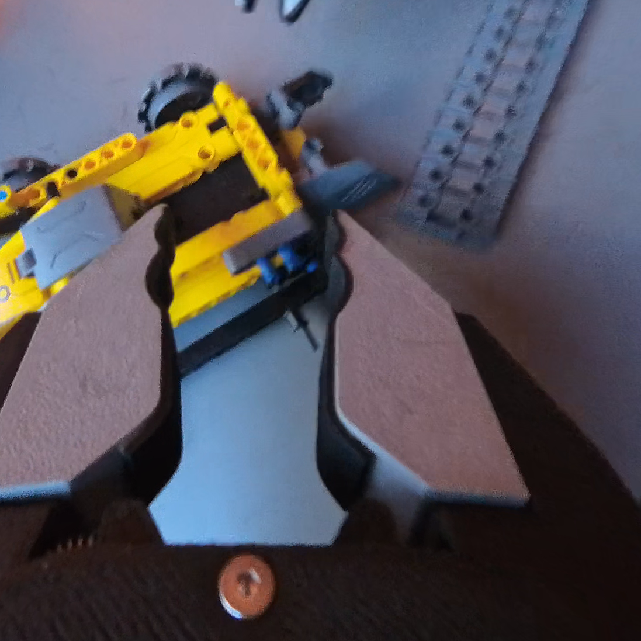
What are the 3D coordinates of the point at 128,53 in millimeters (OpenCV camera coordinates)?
(-104, -146, 223)

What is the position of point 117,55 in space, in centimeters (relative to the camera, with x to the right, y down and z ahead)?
(-11.1, -14.6, 22.4)

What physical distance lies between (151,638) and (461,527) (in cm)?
3.8

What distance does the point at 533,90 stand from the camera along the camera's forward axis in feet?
0.642

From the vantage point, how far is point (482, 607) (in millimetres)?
56

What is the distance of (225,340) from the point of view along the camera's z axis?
17.6cm

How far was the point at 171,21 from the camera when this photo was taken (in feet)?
0.739

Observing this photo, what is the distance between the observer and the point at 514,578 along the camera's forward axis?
63 mm

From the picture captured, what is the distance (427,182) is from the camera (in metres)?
0.190

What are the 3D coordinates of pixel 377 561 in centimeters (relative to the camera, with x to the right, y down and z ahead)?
(0.5, 2.5, 5.7)

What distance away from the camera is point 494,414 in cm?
8.0

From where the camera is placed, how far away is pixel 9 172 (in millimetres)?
171

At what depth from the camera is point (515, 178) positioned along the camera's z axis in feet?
0.637
